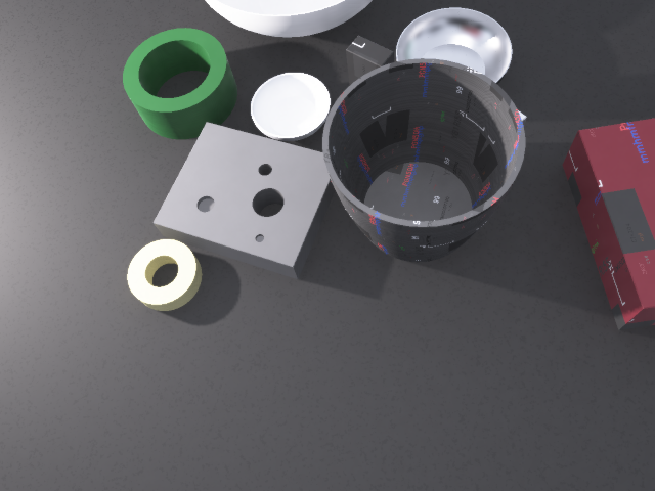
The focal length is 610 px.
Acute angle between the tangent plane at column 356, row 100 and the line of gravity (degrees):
5
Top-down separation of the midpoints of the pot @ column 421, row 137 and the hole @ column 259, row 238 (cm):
15.1
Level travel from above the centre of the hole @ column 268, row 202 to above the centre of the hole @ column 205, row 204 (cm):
6.0
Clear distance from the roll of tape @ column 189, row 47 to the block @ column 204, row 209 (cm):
1.1
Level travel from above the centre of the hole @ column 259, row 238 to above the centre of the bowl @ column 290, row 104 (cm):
15.5
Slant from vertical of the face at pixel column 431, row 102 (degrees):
10
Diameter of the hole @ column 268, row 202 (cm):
3.0
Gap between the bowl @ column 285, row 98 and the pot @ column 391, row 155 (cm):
6.3
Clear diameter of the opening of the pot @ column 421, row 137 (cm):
14.7
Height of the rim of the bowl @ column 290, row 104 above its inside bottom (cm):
1.9
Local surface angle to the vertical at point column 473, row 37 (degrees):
52
